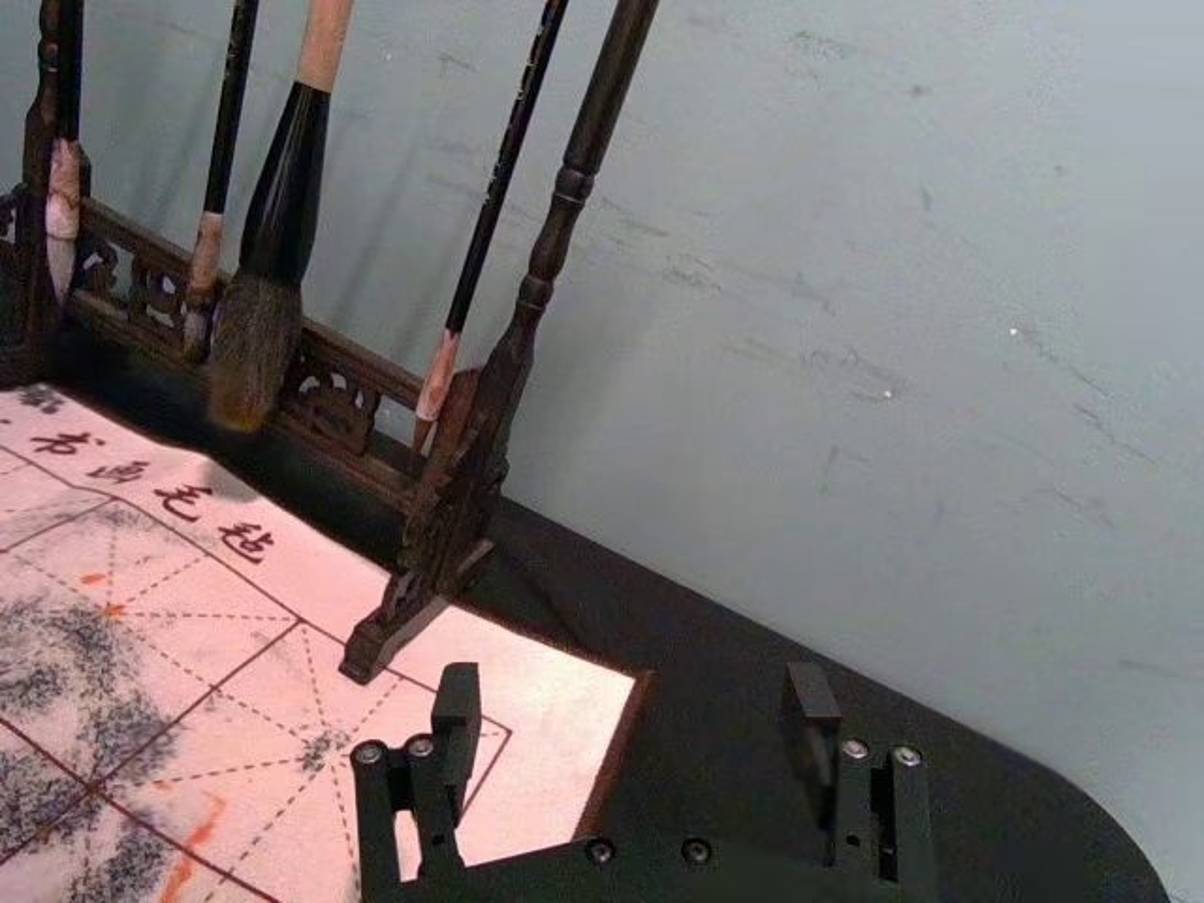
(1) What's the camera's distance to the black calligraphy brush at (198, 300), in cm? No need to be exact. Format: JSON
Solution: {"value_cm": 32}
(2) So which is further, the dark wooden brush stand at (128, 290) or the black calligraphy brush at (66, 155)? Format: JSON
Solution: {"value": "dark wooden brush stand"}
